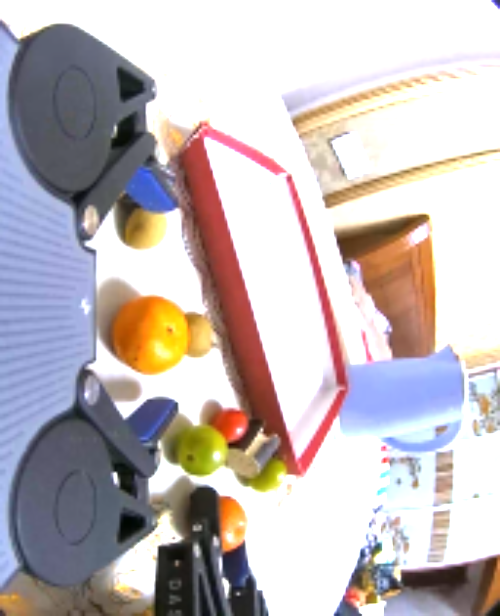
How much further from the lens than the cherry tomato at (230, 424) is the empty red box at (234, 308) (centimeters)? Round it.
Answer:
4 cm
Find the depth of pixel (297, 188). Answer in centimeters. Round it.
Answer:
50 cm
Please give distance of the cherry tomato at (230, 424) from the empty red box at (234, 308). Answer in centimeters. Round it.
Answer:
9 cm
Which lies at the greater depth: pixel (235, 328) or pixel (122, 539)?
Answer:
pixel (235, 328)
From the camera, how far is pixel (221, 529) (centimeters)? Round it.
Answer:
14 cm
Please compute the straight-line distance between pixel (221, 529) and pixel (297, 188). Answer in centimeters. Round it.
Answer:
52 cm
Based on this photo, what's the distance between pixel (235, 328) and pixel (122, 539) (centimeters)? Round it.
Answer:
18 cm
